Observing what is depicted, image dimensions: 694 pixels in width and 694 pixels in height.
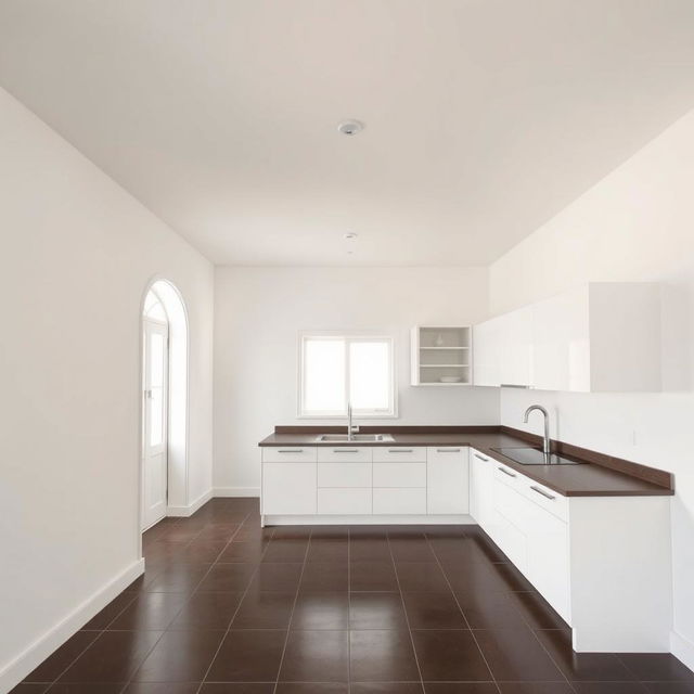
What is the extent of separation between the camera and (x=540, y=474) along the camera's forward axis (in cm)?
318

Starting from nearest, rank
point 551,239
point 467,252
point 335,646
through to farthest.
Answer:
point 335,646, point 551,239, point 467,252

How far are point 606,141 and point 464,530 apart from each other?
11.5 feet

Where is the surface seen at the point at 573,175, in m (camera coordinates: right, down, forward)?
(1.48, -1.12, 3.32)

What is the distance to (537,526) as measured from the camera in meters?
3.19

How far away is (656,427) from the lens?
281 cm

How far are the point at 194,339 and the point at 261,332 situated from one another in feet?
2.93

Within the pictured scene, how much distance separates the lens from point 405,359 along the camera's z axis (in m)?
5.96

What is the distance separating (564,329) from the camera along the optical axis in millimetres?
3191

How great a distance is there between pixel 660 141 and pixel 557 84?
35.5 inches

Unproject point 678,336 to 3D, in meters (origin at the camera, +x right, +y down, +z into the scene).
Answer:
(1.75, -0.05, 2.68)

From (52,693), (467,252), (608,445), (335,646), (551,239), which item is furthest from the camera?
(467,252)

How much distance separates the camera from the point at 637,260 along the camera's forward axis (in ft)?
9.82

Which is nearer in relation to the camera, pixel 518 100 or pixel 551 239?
pixel 518 100

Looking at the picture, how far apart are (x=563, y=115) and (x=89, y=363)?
3004 mm

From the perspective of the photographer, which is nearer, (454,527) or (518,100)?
(518,100)

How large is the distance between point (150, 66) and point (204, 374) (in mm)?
3884

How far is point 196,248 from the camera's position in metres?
5.28

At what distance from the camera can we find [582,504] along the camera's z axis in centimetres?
273

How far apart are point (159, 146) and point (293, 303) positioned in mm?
3191

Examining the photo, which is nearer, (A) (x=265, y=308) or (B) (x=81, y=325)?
(B) (x=81, y=325)

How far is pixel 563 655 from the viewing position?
2.70 metres

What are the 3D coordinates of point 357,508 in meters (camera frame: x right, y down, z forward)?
(0.10, 1.55, 4.88)
